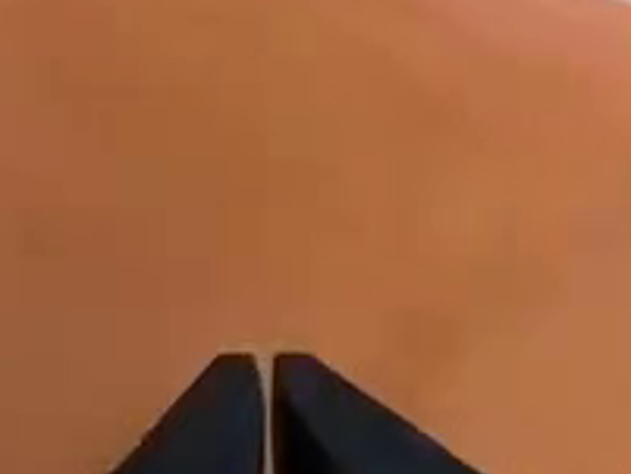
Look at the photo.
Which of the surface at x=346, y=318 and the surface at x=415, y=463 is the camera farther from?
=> The surface at x=346, y=318
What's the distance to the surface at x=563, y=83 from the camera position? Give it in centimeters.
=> 14.2 centimetres
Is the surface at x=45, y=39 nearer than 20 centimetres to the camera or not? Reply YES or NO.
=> YES
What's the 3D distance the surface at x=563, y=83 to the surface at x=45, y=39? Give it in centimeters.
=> 6.9 centimetres
